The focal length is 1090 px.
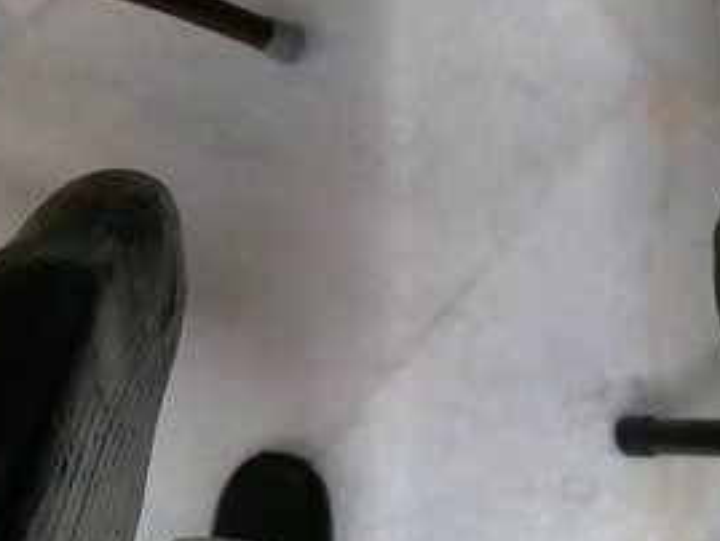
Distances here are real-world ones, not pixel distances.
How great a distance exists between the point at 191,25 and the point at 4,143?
0.14m

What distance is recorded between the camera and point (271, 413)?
2.168 ft

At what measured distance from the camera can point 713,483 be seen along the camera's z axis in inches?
26.19

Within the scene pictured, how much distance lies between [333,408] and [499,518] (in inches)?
4.58

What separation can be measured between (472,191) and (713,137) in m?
0.16

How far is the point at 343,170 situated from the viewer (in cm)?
67.5

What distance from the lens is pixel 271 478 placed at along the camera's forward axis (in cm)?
64.2

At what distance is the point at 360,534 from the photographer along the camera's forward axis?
658 mm

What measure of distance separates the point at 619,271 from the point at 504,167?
0.312 ft

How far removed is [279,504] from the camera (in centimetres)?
63.3

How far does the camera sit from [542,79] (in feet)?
2.25

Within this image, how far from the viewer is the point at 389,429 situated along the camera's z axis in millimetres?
662

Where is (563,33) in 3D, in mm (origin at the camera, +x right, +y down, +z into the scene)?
(132, -154, 690)

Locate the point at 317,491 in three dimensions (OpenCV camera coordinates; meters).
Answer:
(-0.025, 0.126, 0.650)

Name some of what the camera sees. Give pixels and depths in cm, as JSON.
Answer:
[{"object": "pale tiled floor", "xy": [376, 38], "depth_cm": 68.5}]
